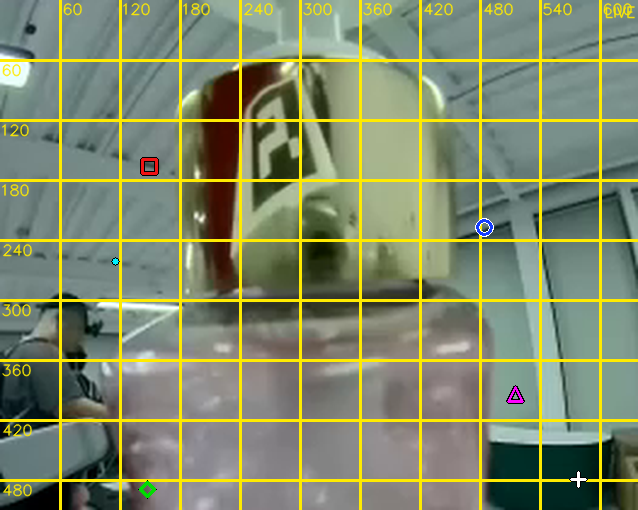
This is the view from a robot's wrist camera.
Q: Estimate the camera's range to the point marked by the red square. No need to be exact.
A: Roughly 3.0 meters from the viewpoint.
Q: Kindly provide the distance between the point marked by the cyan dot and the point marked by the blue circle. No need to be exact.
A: ~4.4 meters
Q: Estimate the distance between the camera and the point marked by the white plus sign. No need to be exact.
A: Somewhere near 1.9 meters.
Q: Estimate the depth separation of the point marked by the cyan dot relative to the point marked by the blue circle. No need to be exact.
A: Close to 0.7 meters.
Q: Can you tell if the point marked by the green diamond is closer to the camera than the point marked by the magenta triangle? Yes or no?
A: yes
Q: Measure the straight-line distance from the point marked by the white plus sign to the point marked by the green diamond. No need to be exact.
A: Roughly 3.1 meters.
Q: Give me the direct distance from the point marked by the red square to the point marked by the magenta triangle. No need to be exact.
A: Roughly 3.9 meters.
